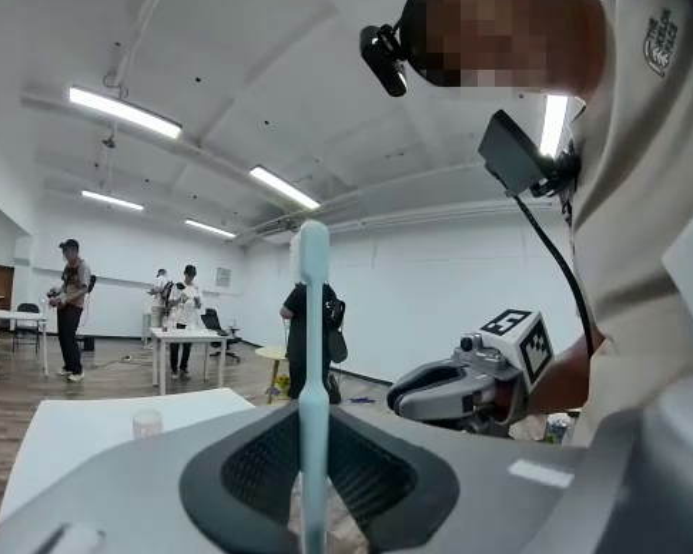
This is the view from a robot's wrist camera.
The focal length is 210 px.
Give the pixel coordinates of the cup. If something is missing from the image, reply 'can't see it'.
[147, 422]
How far away from the viewer does the surface at [324, 417] sit? Measure in meters.
0.08
I want to know how far the surface at [409, 217] is from the camera. Measure in meters.
3.35
Find a light blue toothbrush. Give the pixel, then the depth in meters. If something is missing from the image, reply 'can't see it'.
[312, 409], 0.08 m
